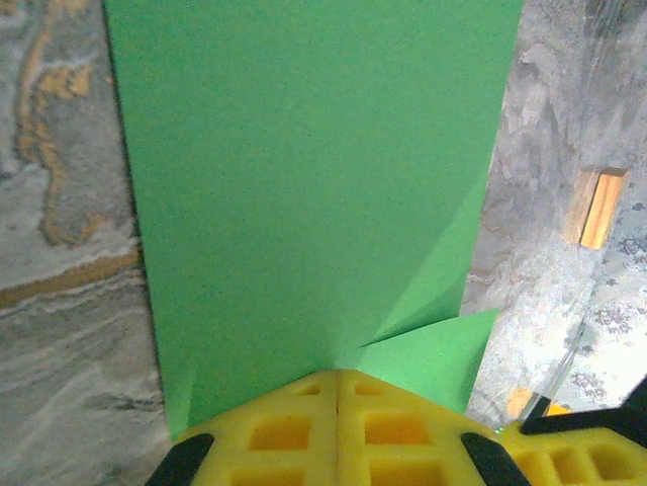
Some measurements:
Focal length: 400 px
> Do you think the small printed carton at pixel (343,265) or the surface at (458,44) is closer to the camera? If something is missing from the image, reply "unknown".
unknown
> Point to the paper. If something is missing from the image, reply "unknown".
(303,182)
> The surface at (354,134) and the surface at (340,379): distance?
~5.0 centimeters.
